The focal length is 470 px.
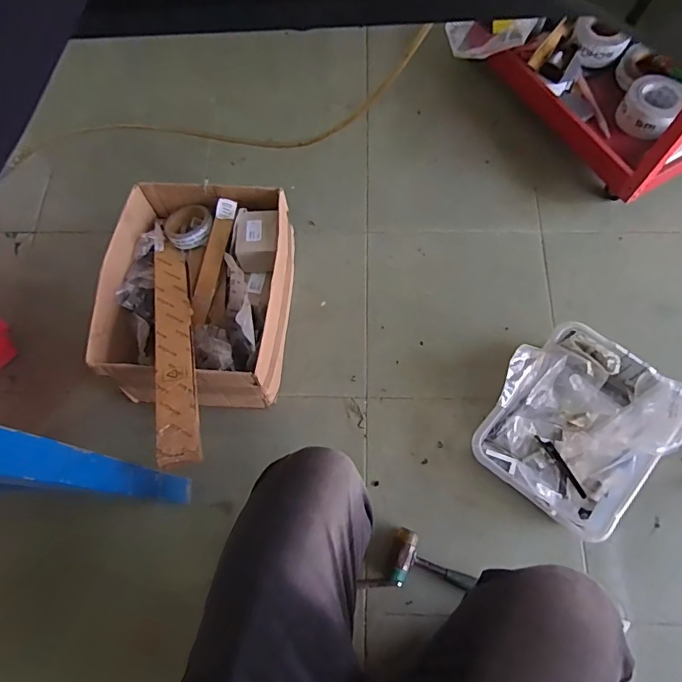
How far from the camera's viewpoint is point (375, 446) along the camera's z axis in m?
0.94

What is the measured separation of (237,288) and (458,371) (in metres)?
0.49

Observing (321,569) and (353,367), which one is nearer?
(321,569)

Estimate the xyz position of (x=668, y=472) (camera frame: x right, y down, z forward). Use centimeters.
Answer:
(67.4, 27.2, 95.1)

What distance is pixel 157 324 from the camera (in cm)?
83.8

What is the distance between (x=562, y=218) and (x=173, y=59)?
1.11m

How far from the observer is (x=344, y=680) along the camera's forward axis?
477 mm

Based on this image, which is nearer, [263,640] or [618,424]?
[263,640]

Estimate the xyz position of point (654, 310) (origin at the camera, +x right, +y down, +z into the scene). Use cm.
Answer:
(71.6, -6.6, 108.1)

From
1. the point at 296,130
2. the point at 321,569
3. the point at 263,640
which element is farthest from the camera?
the point at 296,130

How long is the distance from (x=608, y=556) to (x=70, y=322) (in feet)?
4.14

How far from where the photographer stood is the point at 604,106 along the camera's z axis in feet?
3.85

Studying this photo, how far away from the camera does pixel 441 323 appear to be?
1.04 metres

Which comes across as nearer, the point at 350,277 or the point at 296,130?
the point at 350,277

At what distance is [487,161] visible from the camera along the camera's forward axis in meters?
1.20

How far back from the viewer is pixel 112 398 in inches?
42.55

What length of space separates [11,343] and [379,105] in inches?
42.63

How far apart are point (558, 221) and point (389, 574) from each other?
878 mm

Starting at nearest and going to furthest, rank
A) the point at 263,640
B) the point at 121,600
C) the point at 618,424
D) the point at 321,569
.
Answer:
the point at 263,640, the point at 321,569, the point at 618,424, the point at 121,600

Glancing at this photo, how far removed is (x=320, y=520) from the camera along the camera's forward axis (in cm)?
57.8

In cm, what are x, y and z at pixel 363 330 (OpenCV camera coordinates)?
(4.9, -2.1, 103.2)

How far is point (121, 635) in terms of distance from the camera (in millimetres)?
966

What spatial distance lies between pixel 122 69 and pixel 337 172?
65.9 cm
